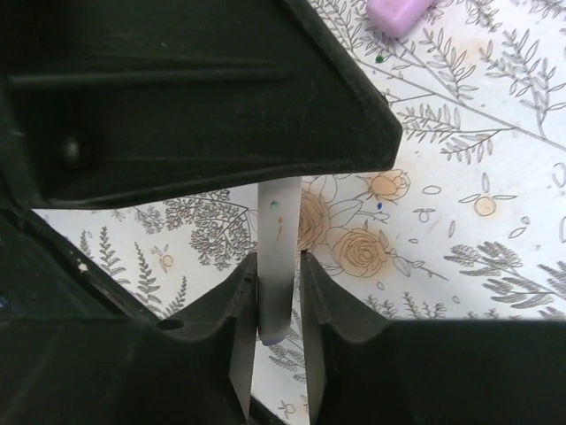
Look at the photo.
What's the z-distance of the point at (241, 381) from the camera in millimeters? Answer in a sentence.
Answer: Seen from the camera, the point at (241, 381) lies at a depth of 86 mm.
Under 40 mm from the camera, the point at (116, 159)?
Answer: No
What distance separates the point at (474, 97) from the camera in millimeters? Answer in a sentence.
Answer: Looking through the camera, the point at (474, 97) is about 166 mm away.
